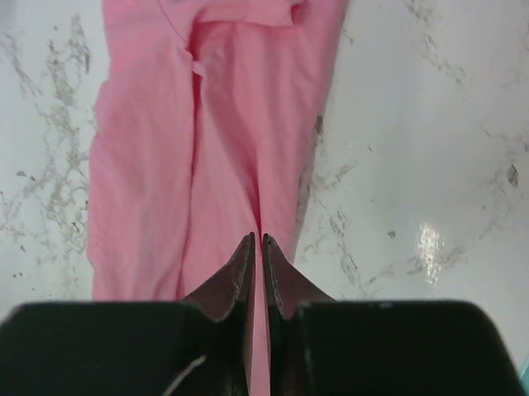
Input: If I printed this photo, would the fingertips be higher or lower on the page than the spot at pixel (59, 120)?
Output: lower
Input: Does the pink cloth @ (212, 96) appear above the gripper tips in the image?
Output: yes
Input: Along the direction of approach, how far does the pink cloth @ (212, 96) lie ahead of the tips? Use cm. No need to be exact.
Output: 15 cm
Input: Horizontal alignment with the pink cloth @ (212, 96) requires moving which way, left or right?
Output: left
